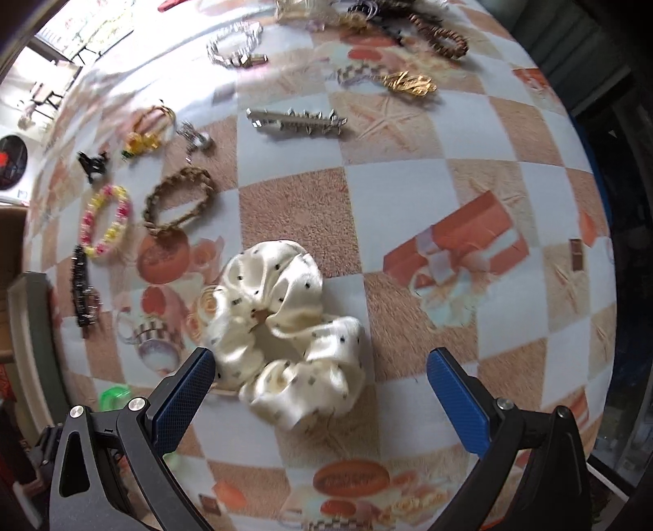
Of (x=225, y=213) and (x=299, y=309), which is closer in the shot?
(x=299, y=309)

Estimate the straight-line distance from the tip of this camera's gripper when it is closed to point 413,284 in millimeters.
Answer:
60

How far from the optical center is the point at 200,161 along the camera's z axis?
0.476 feet

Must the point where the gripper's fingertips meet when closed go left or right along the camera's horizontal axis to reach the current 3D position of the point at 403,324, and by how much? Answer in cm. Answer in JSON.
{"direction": "right", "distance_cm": 4.4}

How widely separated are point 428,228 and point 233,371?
0.13 meters

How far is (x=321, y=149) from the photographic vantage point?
137 millimetres

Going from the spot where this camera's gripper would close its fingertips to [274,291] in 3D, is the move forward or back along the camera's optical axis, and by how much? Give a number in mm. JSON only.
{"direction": "back", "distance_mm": 18}

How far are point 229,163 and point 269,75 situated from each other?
83 mm

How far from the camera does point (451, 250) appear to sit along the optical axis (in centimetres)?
12.8

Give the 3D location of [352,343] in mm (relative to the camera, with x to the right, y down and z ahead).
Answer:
(15, 29, 108)

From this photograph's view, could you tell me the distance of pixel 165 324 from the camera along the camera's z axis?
0.14m

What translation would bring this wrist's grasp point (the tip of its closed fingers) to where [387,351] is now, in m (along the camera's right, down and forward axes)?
(0.036, 0.003, 0.001)

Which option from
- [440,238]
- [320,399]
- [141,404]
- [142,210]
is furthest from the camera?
[142,210]

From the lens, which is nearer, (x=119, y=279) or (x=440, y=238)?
(x=440, y=238)

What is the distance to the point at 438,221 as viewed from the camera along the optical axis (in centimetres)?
12.9

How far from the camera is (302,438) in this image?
0.13 metres

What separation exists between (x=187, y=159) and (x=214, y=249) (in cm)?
7.4

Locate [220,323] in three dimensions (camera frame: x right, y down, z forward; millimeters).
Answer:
(-46, 21, 109)

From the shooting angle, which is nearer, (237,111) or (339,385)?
(339,385)

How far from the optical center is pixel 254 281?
11.7 cm

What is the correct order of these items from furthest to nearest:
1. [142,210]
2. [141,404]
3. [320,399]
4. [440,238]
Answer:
1. [142,210]
2. [440,238]
3. [320,399]
4. [141,404]

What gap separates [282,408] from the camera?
97 millimetres

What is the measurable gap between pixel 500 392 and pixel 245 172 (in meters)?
0.22

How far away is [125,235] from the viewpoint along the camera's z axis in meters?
0.15

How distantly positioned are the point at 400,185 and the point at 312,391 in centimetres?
11.7

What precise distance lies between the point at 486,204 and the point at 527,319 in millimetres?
80

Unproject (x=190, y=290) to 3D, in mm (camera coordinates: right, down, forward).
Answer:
(-81, 7, 143)
